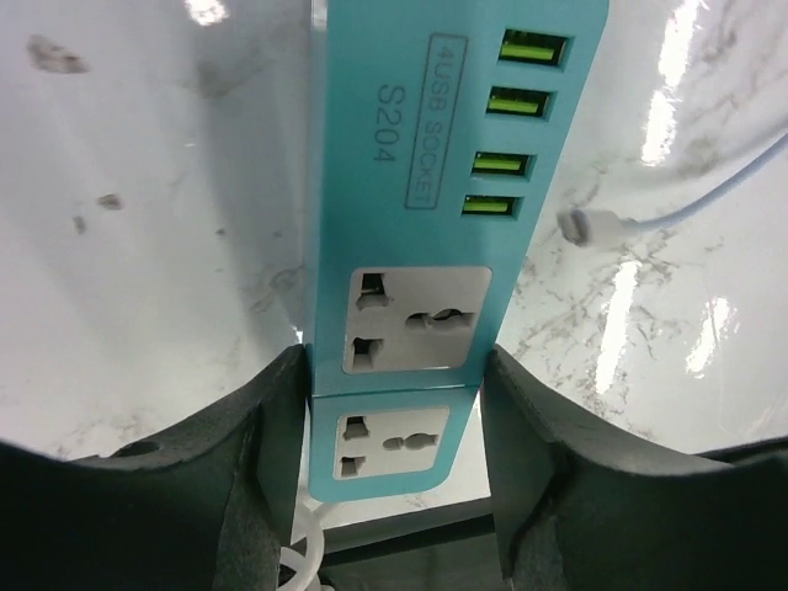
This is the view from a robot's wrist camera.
Reading this photo right to left, which comes first, the teal power strip at (418,185) or the white USB plug at (574,224)? -> The white USB plug.
If only the right half of the picture were kept, would the white USB plug at (574,224) be cropped out? -> No.
If a depth map placed the white USB plug at (574,224) at the distance where the teal power strip at (418,185) really is, would the mapped distance for the white USB plug at (574,224) be too low or too high? -> Too low.
